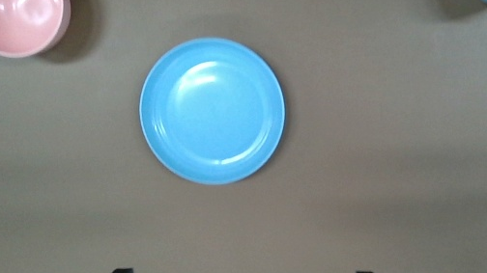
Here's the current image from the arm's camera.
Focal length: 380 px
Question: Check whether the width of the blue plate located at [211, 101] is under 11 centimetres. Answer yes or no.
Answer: no

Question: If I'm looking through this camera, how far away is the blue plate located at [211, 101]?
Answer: around 52.6 centimetres

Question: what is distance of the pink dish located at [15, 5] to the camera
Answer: around 50.1 centimetres

